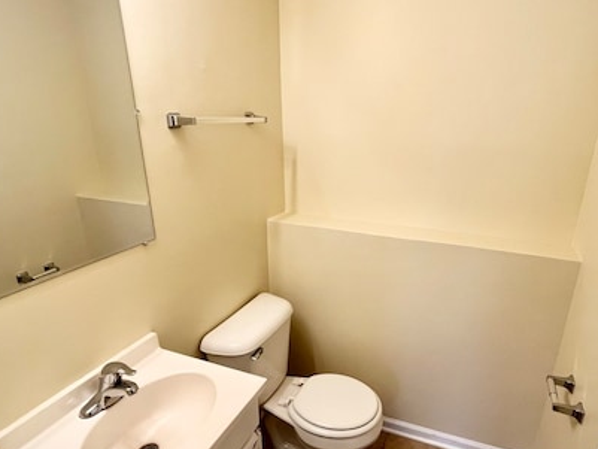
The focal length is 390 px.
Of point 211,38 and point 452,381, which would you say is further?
point 452,381

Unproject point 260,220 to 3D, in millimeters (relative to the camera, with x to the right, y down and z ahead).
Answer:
(-172, -13, 1896)

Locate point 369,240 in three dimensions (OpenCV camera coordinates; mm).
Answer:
(330, 80, 1749)

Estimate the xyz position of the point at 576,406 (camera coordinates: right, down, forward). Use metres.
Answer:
(0.82, 0.54, 1.04)

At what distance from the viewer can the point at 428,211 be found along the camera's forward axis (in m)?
1.78

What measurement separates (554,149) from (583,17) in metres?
0.46

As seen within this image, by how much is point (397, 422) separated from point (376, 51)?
1.81 metres

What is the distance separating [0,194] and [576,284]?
71.4 inches

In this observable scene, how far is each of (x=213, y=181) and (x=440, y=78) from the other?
1.02 metres

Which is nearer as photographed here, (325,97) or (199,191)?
(199,191)

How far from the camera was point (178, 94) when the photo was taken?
4.47 feet

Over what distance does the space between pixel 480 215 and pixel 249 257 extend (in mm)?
1076

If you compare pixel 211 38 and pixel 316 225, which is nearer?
pixel 211 38

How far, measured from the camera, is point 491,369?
1635 mm

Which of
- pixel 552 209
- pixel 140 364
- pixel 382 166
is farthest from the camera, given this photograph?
pixel 382 166

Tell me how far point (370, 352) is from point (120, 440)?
45.5 inches

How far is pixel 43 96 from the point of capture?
1.05 m

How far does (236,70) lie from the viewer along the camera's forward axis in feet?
5.32

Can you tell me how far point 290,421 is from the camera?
1610 mm

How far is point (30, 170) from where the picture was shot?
103cm

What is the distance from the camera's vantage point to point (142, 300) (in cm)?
131

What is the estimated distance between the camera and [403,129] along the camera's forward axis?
174 centimetres

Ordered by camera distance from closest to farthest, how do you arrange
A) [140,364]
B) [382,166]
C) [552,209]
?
[140,364], [552,209], [382,166]
